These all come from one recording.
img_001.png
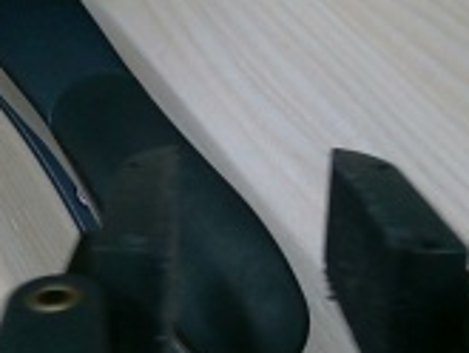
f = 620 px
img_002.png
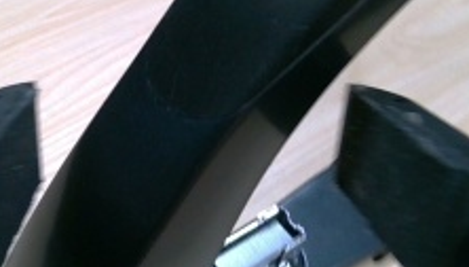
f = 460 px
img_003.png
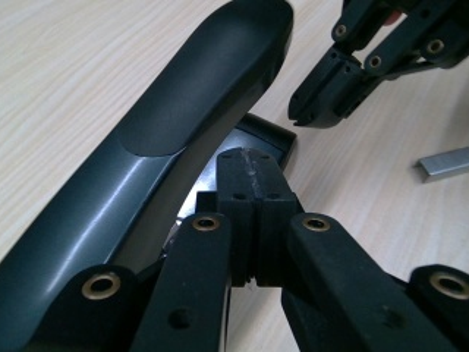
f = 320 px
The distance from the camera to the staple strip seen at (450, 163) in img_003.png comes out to 7.8 inches.
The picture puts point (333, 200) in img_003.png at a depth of 7.8 inches.
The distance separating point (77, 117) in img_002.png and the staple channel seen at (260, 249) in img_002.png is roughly 5.6 inches.
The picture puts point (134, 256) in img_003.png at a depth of 4.0 inches.
